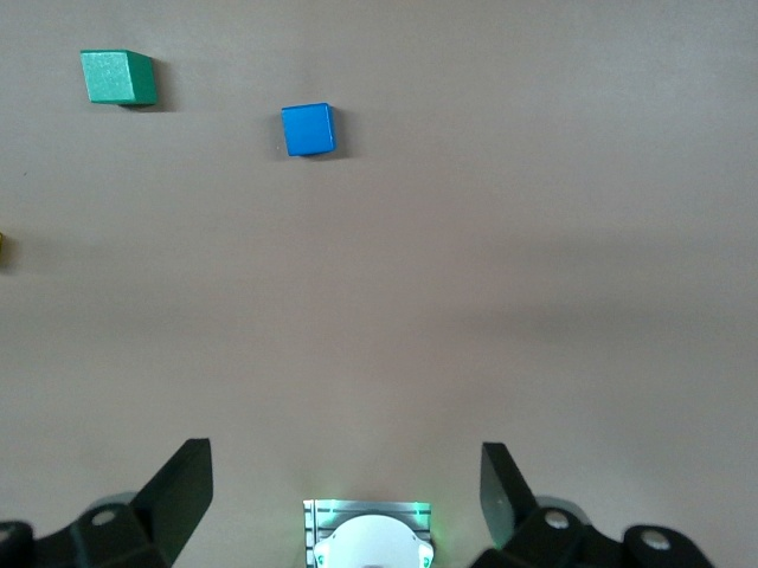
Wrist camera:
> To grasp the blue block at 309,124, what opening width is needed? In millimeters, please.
Approximately 48mm.
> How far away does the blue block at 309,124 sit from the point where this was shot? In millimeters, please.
Approximately 445mm.
